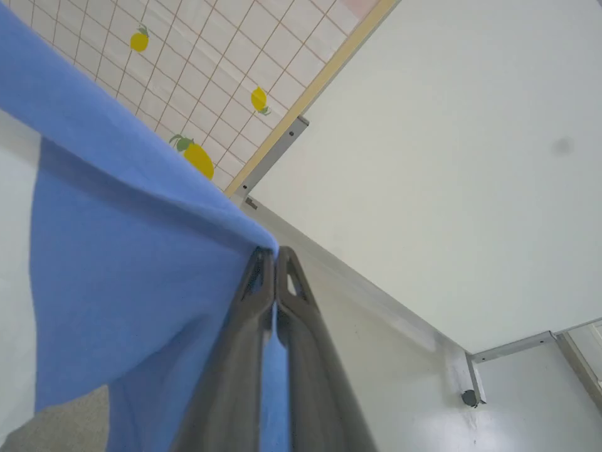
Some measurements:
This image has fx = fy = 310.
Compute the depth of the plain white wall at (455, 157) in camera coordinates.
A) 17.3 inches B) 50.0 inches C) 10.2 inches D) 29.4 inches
D) 29.4 inches
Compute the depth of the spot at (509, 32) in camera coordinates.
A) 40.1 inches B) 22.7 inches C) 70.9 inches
B) 22.7 inches
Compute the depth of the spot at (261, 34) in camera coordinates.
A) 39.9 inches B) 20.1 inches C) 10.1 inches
B) 20.1 inches
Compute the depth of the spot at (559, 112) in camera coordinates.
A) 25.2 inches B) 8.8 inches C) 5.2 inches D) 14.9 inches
A) 25.2 inches
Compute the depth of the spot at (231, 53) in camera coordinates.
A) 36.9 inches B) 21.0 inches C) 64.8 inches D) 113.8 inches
B) 21.0 inches
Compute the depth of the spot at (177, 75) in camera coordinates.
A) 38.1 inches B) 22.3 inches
B) 22.3 inches
